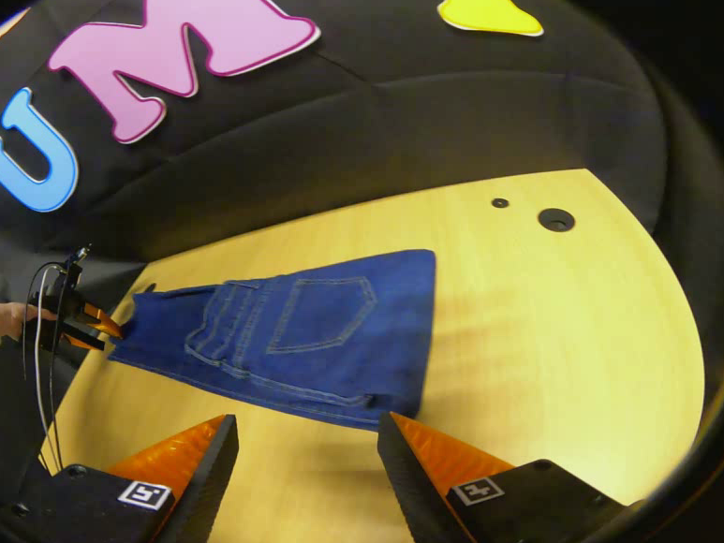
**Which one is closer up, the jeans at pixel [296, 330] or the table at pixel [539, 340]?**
The table.

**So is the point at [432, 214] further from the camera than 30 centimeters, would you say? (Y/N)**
Y.

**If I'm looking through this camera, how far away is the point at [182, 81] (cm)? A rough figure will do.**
Around 28 centimeters.

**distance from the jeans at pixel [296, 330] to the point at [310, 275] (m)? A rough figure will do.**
Around 0.10 meters.

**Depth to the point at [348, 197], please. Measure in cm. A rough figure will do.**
Around 53 centimeters.

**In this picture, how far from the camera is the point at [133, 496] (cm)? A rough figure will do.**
Around 4 centimeters.

